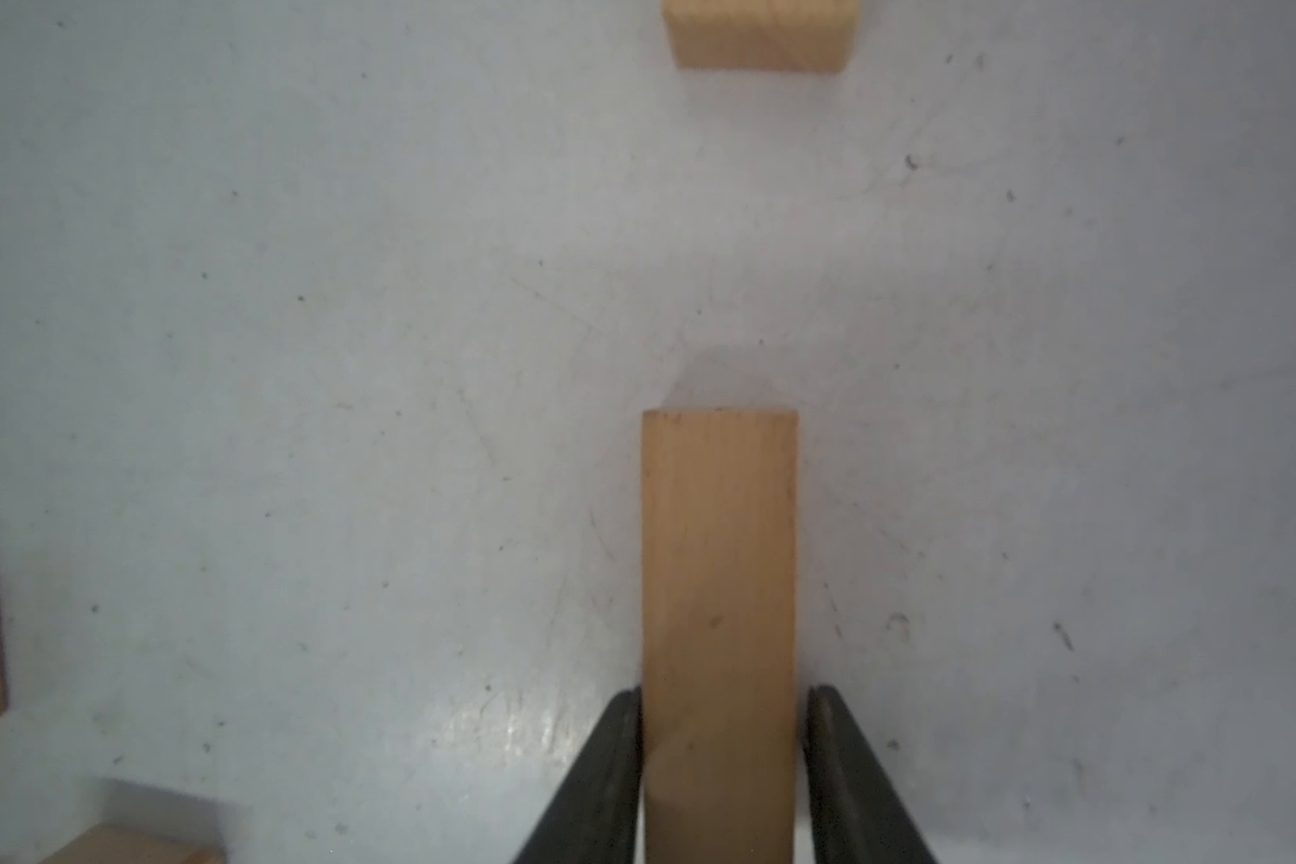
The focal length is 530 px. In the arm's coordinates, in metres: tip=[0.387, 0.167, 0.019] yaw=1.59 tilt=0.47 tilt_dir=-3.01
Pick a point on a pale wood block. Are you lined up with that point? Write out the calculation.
Pale wood block: pixel (689, 743)
Going straight down, the gripper lands at: (728, 718)
Error right in the picture ≈ -0.006 m
Error up in the picture ≈ 0.004 m
Picture right, in the arm's axes = (cos(yaw), sin(yaw)) = (cos(1.59), sin(1.59)) = (-0.019, 1.000)
Picture up, in the arm's axes = (-sin(yaw), cos(yaw)) = (-1.000, -0.019)
Move = error right × picture right + error up × picture up = -0.006 × (-0.019, 1.000) + 0.004 × (-1.000, -0.019) = (-0.004, -0.006) m
New position = tip + move = (0.387, 0.167) + (-0.004, -0.006) = (0.383, 0.161) m
Length of the move = √((-0.004)² + (-0.006)²) = 0.007 m
Lined up (within 0.02 m)? 0.007 < 0.02, so yes
